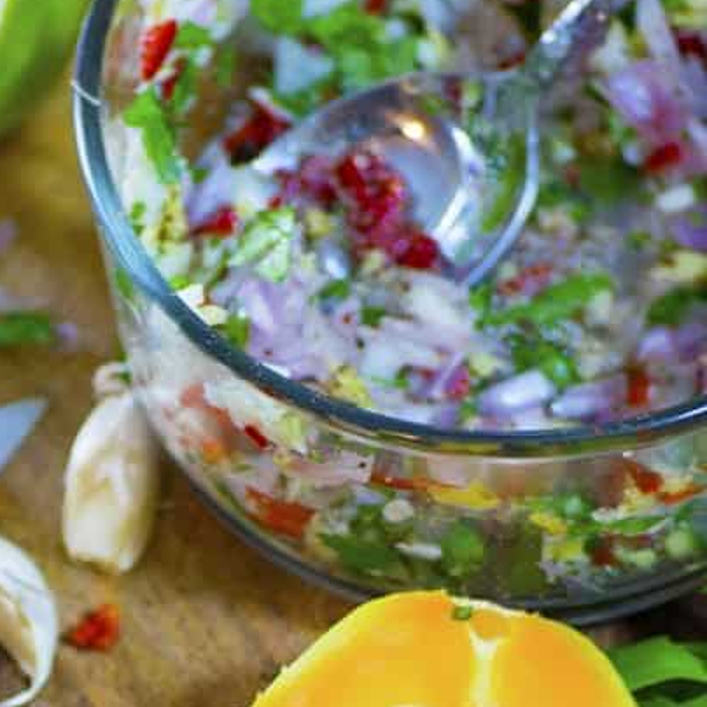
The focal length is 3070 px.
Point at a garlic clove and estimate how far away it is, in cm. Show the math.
Pixel: (112, 478)
Edge pixels: (104, 567), (119, 366)
Size in the image = √((119 − 104)² + (567 − 366)²) = 202 px
Real size ≈ 3.0 cm
Depth = focal length × real size ÷ size in the image = 3070 × 3.0 ÷ 202 = 45.6 cm
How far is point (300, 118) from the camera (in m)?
0.49
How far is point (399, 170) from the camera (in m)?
0.48
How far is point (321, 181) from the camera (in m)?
0.48
